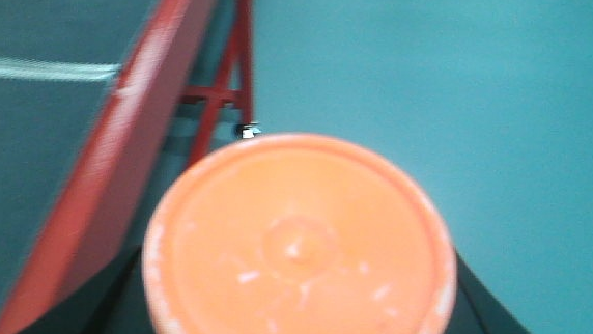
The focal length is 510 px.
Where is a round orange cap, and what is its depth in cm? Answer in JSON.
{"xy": [299, 261], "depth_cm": 8.6}
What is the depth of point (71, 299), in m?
0.096
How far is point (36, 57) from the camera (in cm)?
57.9
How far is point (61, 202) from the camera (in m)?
0.424
